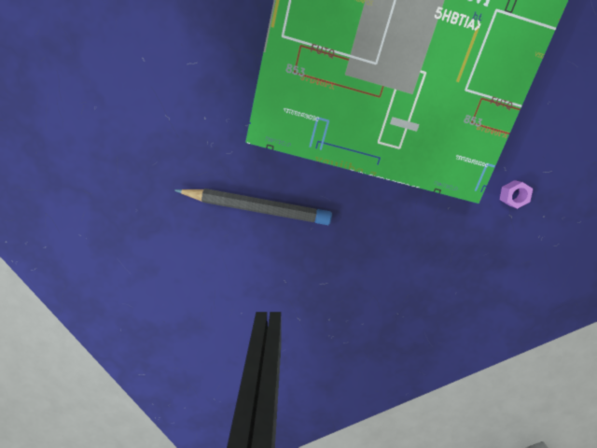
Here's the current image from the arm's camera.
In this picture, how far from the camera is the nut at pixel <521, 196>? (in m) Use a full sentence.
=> The z-distance from the camera to the nut at pixel <521, 196> is 0.22 meters.
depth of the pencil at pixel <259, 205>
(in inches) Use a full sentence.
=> The distance from the camera to the pencil at pixel <259, 205> is 8 inches.
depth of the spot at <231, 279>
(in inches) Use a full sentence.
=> The estimated depth of the spot at <231, 279> from the camera is 9 inches.
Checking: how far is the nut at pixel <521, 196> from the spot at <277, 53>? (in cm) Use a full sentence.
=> The 3D distance between the nut at pixel <521, 196> and the spot at <277, 53> comes to 19 centimeters.
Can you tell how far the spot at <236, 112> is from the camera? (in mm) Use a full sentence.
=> From the lens, the spot at <236, 112> is about 204 millimeters away.
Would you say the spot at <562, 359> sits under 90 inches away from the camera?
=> yes
